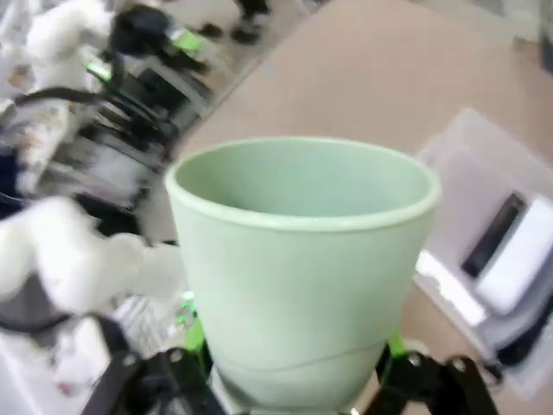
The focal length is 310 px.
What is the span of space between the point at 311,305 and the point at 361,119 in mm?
466

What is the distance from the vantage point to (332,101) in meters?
0.525

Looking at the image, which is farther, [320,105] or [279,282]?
[320,105]

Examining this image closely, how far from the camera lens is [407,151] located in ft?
1.364

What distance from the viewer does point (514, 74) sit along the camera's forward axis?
0.321m

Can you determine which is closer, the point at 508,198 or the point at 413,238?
the point at 413,238

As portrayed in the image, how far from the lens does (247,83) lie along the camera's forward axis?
2.281ft

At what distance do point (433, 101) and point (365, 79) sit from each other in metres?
0.132

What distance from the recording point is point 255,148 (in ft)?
0.371

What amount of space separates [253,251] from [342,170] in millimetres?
66

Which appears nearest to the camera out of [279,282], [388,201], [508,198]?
[279,282]

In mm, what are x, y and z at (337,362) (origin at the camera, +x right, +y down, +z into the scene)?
(19, 41, 82)

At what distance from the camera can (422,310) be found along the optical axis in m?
0.356

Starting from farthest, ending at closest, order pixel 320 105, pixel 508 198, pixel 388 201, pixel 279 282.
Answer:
pixel 320 105
pixel 508 198
pixel 388 201
pixel 279 282

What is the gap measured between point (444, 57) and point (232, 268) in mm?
510

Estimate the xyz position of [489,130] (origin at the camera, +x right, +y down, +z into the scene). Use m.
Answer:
(0.291, -0.116, 0.340)

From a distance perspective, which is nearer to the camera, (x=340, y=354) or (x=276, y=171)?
(x=340, y=354)

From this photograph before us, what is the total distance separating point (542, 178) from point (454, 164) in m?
0.127

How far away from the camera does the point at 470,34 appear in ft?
1.227

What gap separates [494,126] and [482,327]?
260 mm

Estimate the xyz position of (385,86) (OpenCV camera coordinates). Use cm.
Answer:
(18.6, -21.2, 46.1)

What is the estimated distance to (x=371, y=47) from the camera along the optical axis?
494 mm

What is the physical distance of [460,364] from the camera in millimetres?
82
